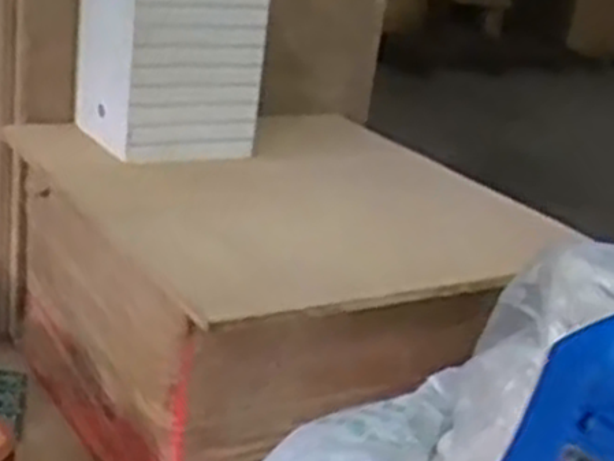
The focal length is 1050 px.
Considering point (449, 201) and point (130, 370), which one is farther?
point (449, 201)

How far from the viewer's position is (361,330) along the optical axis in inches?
26.22

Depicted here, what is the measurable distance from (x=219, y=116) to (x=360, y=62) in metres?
0.220

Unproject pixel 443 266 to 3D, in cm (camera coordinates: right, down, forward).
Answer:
(8.8, 2.3, 68.2)

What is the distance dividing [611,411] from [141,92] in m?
0.622

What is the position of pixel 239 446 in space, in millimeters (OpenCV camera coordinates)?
(-43, 137, 665)

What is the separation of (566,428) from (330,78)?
0.805 meters

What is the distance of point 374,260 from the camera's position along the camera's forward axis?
0.678m

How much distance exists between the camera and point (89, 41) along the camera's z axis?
32.09 inches

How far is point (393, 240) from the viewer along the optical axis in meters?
0.705

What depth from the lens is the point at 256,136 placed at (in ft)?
2.780

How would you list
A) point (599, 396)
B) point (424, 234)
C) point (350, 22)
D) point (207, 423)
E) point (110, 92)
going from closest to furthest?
point (599, 396) → point (207, 423) → point (424, 234) → point (110, 92) → point (350, 22)

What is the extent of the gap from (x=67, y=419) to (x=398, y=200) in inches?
11.93

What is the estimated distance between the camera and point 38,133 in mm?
805

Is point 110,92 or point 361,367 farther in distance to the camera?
point 110,92

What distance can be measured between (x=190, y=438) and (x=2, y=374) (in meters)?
0.280

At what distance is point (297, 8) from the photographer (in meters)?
0.916

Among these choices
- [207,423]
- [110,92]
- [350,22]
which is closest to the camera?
[207,423]

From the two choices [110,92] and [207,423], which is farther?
[110,92]

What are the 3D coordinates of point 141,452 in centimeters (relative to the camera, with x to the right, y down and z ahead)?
(-11.0, 14.7, 69.5)

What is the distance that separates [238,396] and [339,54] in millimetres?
413

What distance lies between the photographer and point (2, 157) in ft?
2.759

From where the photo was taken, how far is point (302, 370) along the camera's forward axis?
662 millimetres
